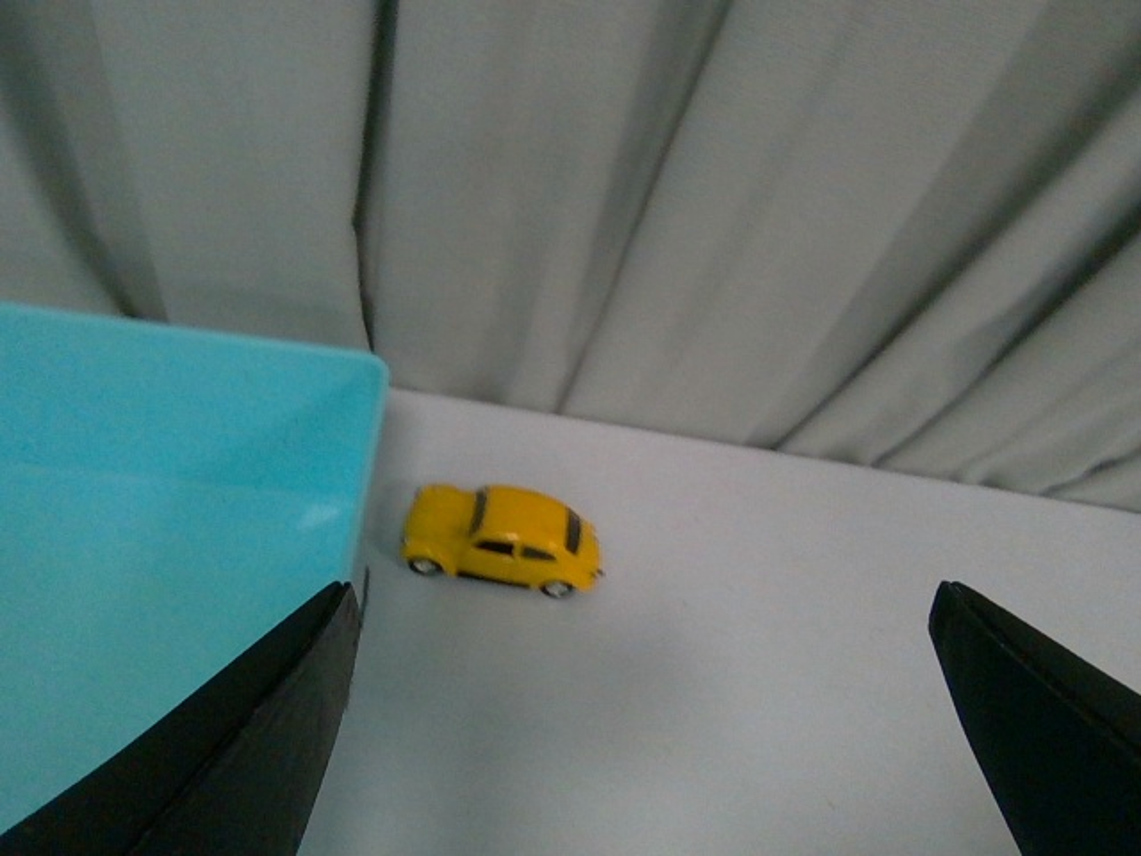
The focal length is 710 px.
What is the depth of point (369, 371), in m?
0.32
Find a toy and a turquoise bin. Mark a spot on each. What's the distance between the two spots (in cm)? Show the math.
Toy: at (501, 534), depth: about 35.5 cm
Turquoise bin: at (148, 575), depth: about 33.4 cm
Offset in the image plane: about 16.6 cm
Depth offset = 35.5 - 33.4 = 2.1 cm
Total distance = sqrt(offset in the image plane^2 + depth offset^2) = sqrt(16.6^2 + 2.1^2) = 16.7 cm
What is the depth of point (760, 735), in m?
0.36
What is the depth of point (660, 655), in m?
0.38
